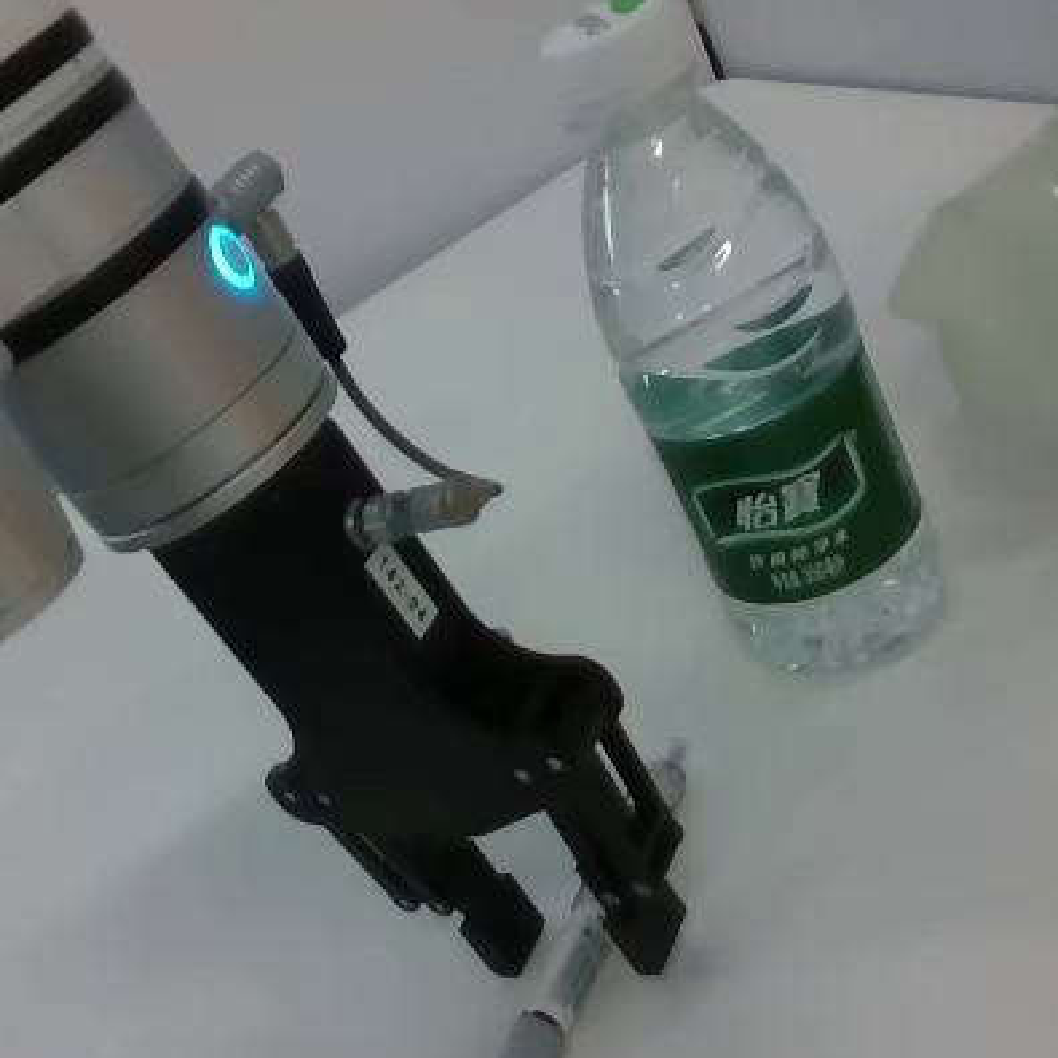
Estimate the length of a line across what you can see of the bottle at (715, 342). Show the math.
Real size ~ 5.8 cm
Edge pixels: (623, 379), (847, 290)
Apparent size = sqrt((847 - 623)**2 + (379 - 290)**2) = 241 px
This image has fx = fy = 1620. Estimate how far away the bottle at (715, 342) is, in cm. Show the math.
Distance from the camera = focal length * real size / apparent size = 1620 * 5.8 / 241 = 39.0 cm
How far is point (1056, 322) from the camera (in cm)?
49.5
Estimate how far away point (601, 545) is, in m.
0.55
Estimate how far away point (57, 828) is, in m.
0.56
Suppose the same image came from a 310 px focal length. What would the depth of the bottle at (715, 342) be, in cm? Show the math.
Distance from the camera = focal length * real size / apparent size = 310 * 5.8 / 241 = 7.5 cm
